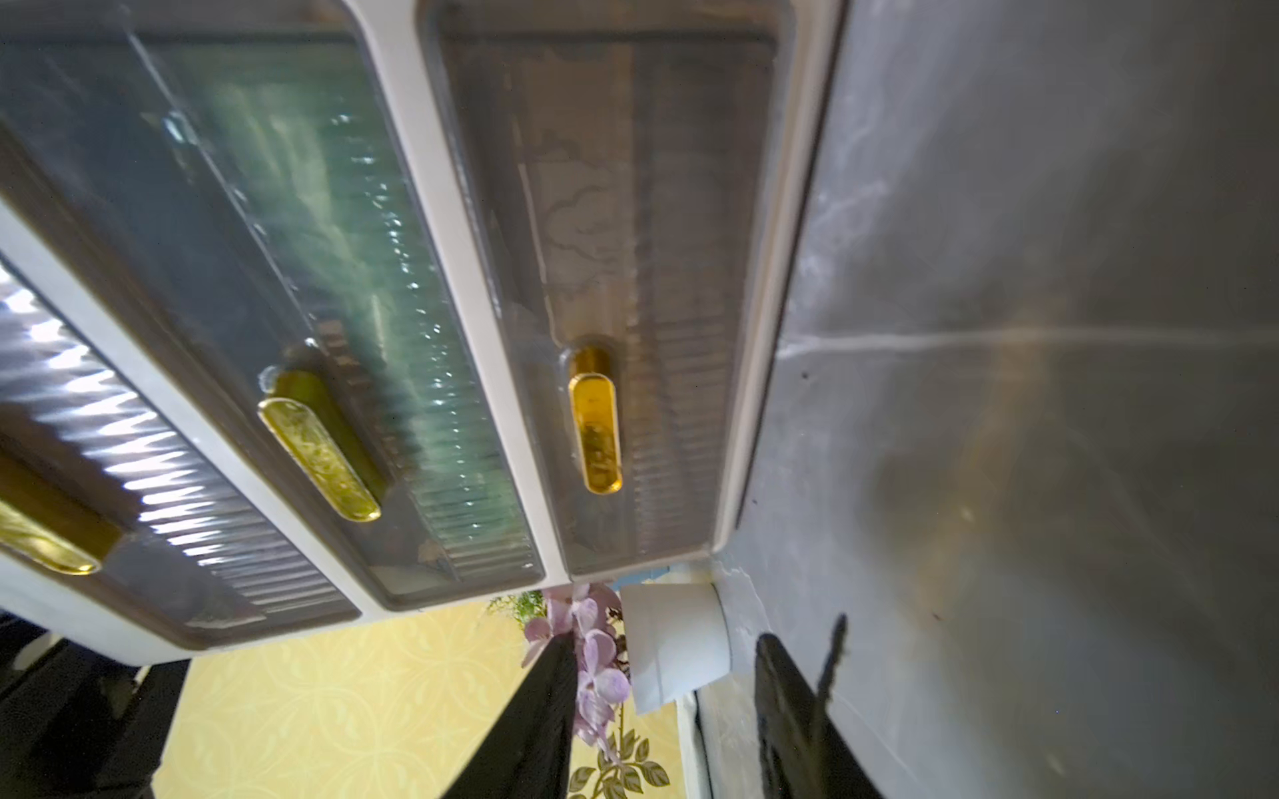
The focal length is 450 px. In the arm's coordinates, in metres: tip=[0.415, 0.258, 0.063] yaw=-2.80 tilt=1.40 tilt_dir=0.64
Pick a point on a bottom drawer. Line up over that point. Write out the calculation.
Bottom drawer: at (657, 277)
Where the gripper would land: (899, 612)
Error right in the picture ~ -0.069 m
Error up in the picture ~ 0.045 m
Picture right, in the arm's axes = (cos(yaw), sin(yaw)) = (cos(-2.80), sin(-2.80)) = (-0.942, -0.335)
Picture up, in the arm's axes = (-sin(yaw), cos(yaw)) = (0.335, -0.942)
Move = error right * picture right + error up * picture up = -0.069 * (-0.942, -0.335) + 0.045 * (0.335, -0.942) = (0.080, -0.019) m
Target = tip + move = (0.415, 0.258) + (0.080, -0.019) = (0.495, 0.239) m
Distance to move = sqrt(0.080**2 + (-0.019)**2) = 0.082 m
Lined up to begin with (within 0.02 m)? 0.082 >= 0.02, so no
